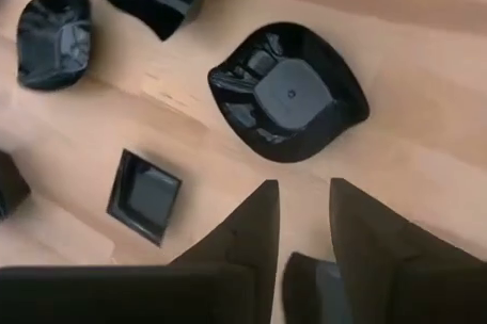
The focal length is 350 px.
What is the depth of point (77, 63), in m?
0.297
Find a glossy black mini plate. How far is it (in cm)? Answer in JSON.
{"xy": [145, 187], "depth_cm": 29.3}
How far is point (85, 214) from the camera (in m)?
0.332
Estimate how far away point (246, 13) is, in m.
0.257
